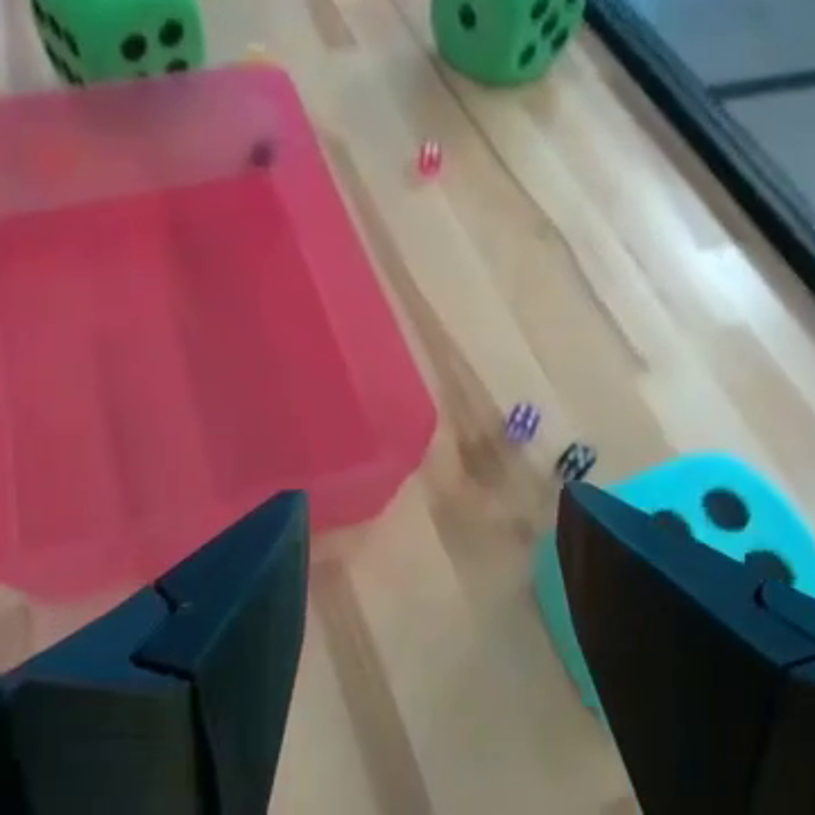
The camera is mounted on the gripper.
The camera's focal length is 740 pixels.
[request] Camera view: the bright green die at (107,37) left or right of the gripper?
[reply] left
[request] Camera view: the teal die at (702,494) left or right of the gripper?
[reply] right
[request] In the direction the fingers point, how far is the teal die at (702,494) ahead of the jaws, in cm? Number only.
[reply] 14.2
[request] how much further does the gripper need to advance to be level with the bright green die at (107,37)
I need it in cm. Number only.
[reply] 36.7
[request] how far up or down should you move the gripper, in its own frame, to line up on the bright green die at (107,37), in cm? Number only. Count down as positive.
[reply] -10.5
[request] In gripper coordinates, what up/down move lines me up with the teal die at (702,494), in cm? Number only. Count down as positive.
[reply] 6.8
